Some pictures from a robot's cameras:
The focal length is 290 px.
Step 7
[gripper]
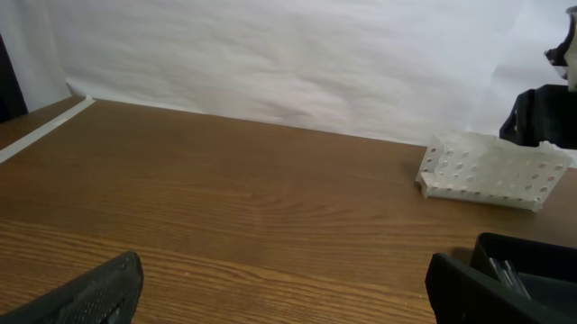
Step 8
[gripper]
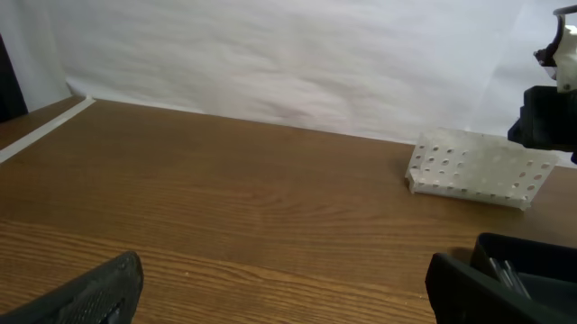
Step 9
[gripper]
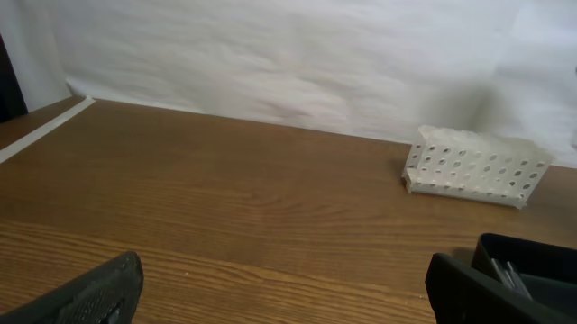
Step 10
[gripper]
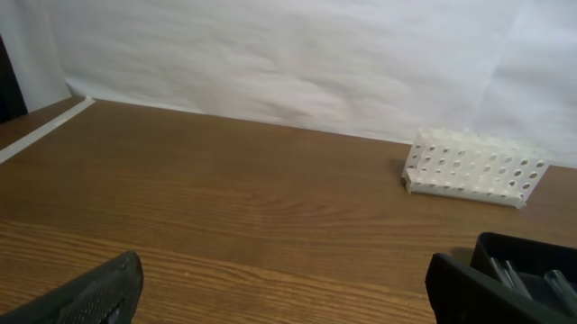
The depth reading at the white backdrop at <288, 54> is 56.6 centimetres.
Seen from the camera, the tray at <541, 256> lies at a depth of 32.1 centimetres.
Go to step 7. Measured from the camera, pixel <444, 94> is 56.2 centimetres away.
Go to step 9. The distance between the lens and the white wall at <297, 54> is 56.3 centimetres.
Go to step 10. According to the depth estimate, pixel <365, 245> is 35.0 centimetres from the camera.
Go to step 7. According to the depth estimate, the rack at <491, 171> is 43.1 centimetres from the camera.
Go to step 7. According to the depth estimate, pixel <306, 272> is 30.8 centimetres from the camera.
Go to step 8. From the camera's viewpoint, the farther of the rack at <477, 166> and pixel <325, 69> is pixel <325, 69>.
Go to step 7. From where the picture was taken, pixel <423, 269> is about 32.6 centimetres away.
